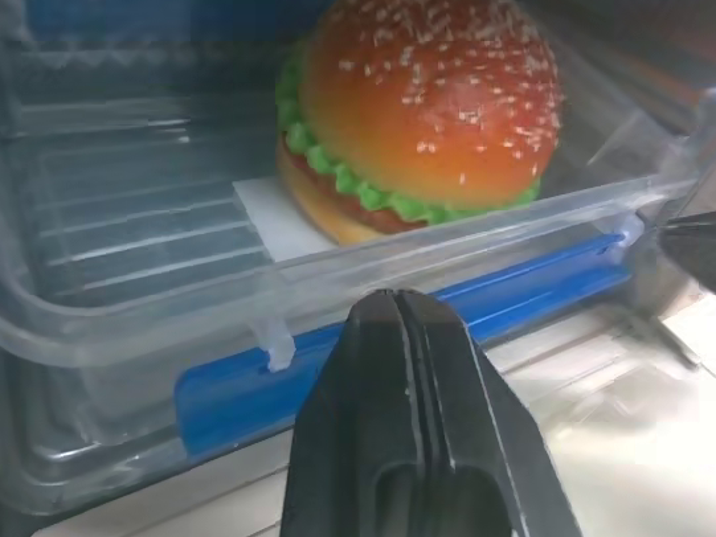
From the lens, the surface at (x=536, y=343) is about 21.1 cm away.
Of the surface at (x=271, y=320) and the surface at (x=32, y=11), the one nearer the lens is the surface at (x=271, y=320).
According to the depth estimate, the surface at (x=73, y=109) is 22.8 cm from the camera.
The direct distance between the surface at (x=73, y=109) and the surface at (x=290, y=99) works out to 10.2 cm.
